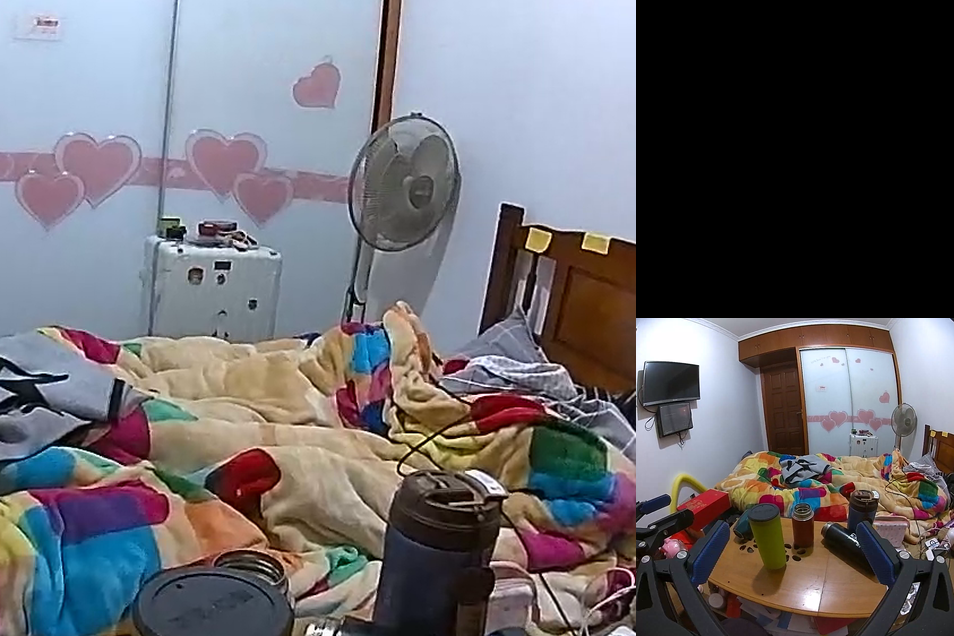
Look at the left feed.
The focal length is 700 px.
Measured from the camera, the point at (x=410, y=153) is 2064 mm away.
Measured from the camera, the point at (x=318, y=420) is 1196 mm away.
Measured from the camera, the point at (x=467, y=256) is 2181 mm away.
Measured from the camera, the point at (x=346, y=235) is 2644 mm away.
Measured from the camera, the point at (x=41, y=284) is 2226 mm away.
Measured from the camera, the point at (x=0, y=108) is 2038 mm away.
